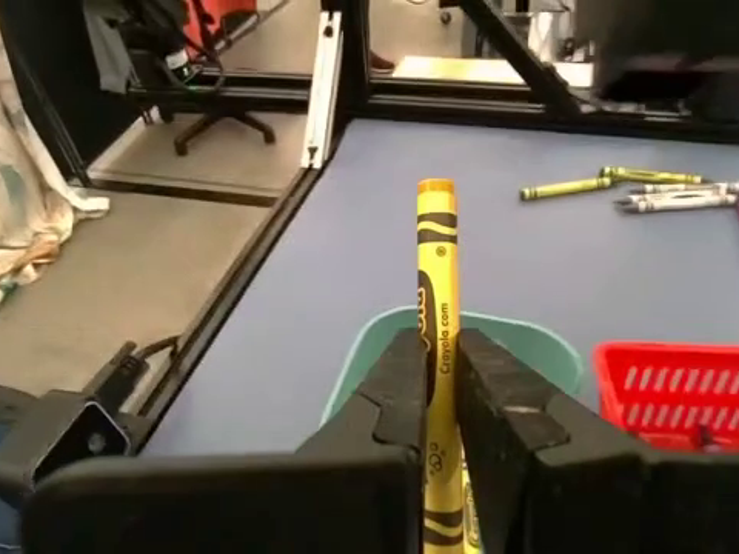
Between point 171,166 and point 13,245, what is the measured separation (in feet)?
2.159

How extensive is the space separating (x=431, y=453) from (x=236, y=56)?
3261mm

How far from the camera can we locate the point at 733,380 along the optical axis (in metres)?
0.226

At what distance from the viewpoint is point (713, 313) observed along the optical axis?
1.003 feet

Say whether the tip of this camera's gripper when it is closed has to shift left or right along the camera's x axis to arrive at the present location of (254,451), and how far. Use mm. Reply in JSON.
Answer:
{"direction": "left", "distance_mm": 75}

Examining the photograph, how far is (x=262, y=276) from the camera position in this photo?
369 mm

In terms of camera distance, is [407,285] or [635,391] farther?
[407,285]

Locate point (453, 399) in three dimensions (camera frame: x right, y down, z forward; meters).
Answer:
(0.016, 0.024, 0.097)

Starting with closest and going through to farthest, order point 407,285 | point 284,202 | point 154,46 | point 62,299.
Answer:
1. point 407,285
2. point 284,202
3. point 154,46
4. point 62,299

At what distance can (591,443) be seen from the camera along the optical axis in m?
0.059

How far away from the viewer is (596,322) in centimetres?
30.9

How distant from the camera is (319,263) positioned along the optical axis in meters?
0.372

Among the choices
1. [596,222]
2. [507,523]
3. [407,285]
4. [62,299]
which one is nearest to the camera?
[507,523]

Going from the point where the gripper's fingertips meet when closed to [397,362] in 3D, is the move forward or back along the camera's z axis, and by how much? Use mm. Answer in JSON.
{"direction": "back", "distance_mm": 22}

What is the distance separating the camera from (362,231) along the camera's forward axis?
399 mm

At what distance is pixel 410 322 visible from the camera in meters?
0.253

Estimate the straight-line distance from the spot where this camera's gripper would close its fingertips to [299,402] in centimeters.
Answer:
19.3

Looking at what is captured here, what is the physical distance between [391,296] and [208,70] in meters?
0.445

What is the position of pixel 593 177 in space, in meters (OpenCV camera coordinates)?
(0.195, -0.086, 0.427)

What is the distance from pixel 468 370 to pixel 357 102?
1.606 ft

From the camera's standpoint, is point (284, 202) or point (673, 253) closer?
point (673, 253)

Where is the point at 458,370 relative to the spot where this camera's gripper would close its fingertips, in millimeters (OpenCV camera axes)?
(2, -1, -12)

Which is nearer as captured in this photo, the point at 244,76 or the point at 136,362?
the point at 136,362

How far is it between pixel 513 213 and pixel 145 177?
1.983 metres

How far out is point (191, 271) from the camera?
1601mm

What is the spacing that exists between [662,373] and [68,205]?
81.98 inches

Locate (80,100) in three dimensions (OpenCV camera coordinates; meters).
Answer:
(-1.171, -0.716, 2.081)
